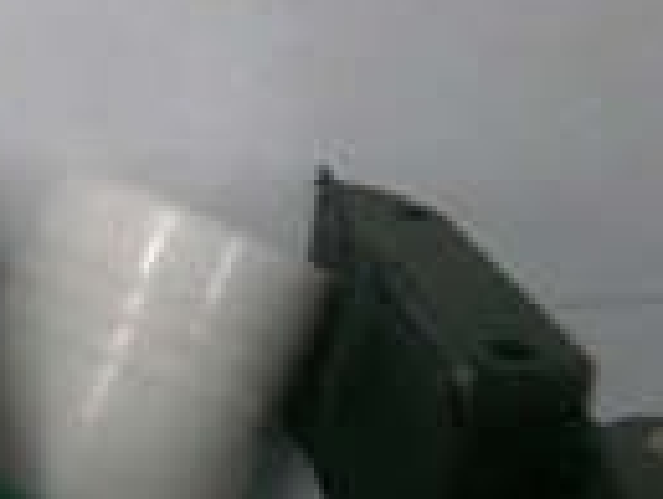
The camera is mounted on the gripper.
the spot at pixel 506,321 camera depth: 7.9 cm
viewer distance to the spot at pixel 465,187: 11.3 cm
the spot at pixel 562,167 z-depth: 11.4 cm
the spot at pixel 537,475 z-depth: 7.6 cm
viewer distance to the spot at pixel 480,362: 7.4 cm
measured depth of the spot at pixel 136,342: 8.7 cm
